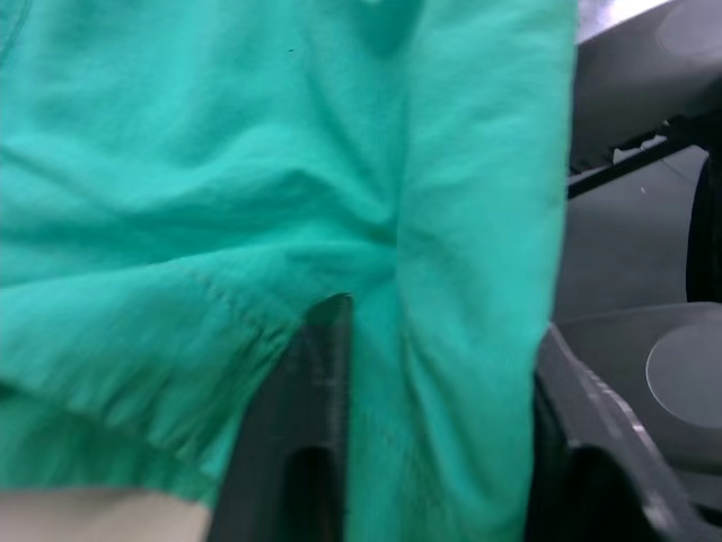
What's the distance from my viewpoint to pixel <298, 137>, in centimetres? 10.0 centimeters
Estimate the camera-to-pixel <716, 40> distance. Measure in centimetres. 25.7 centimeters
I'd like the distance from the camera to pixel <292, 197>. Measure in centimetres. 9.8 centimeters
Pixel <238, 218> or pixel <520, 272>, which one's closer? Pixel <520, 272>
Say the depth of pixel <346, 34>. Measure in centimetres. 10.1 centimeters
